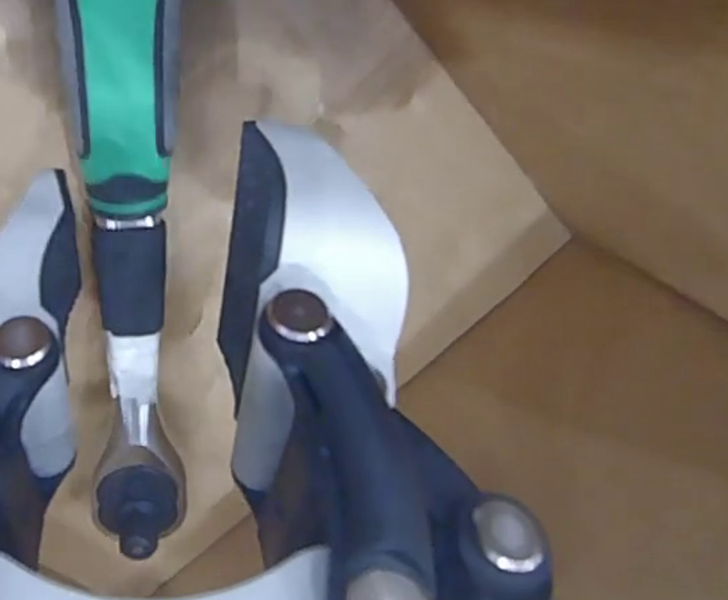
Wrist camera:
[INFO] closer to viewer the green handle located at column 117, row 28 vs the surface at column 483, row 255: the green handle located at column 117, row 28
[INFO] the surface at column 357, row 539 distance from lens: 7.5 cm
[INFO] range the green handle located at column 117, row 28 to the surface at column 299, row 584: 11.2 cm
[INFO] the surface at column 299, row 584 depth value: 7.1 cm
[INFO] closer to camera (the surface at column 215, row 454 vs the surface at column 364, row 476): the surface at column 364, row 476
[INFO] the surface at column 664, row 224 depth: 17.4 cm
[INFO] the surface at column 325, row 374 distance from viewpoint: 8.8 cm
[INFO] d(the surface at column 215, row 454, the surface at column 364, row 476): 17.7 cm
